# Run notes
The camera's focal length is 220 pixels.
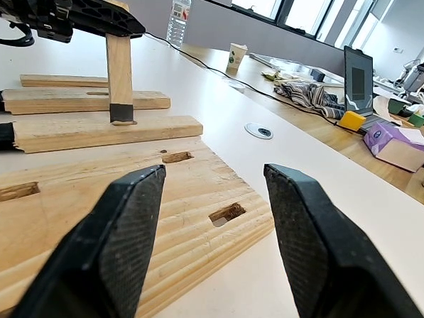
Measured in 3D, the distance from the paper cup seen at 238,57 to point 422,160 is 72.0cm.
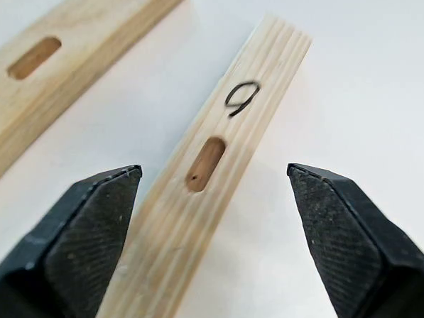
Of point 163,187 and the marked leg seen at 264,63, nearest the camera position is point 163,187.
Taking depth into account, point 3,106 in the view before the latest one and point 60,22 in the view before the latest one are 13.1cm apart.
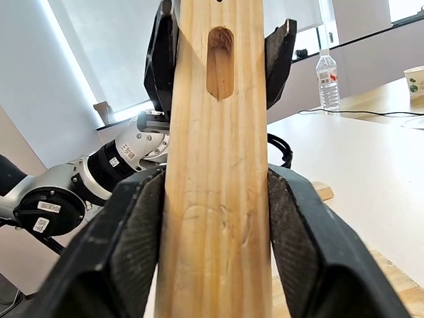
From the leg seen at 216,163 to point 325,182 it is 38.2cm.
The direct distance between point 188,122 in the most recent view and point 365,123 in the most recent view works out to 67.3cm.
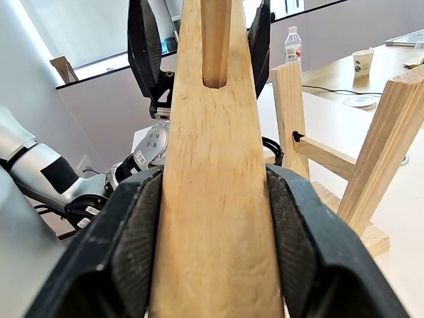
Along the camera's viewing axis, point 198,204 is 8.3cm out.
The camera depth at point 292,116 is 30.7cm.
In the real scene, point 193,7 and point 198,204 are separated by 13.2cm, point to point.
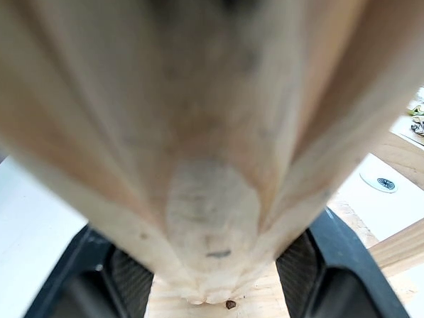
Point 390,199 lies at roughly 29.5cm from the camera.
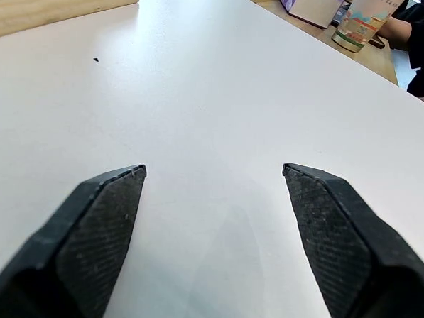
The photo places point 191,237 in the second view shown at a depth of 10.2cm.
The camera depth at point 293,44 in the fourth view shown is 96.4cm.
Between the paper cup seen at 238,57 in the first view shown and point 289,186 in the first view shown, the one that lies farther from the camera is the paper cup seen at 238,57 in the first view shown.
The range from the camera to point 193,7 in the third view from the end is 14.4cm.
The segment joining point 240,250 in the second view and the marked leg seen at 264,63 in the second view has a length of 11.4cm.
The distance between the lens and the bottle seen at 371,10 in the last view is 39.3cm.
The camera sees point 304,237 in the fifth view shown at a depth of 6.1cm.
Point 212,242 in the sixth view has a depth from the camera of 10.2cm.
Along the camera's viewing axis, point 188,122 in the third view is 9.1cm out.
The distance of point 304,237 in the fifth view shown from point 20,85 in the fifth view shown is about 7.1cm.
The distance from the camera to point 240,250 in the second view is 11.5cm.
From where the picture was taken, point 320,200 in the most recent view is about 7.0cm away.
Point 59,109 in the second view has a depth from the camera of 12.7cm.
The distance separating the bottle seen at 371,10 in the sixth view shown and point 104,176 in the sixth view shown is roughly 53.4cm.
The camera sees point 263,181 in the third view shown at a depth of 8.4cm.
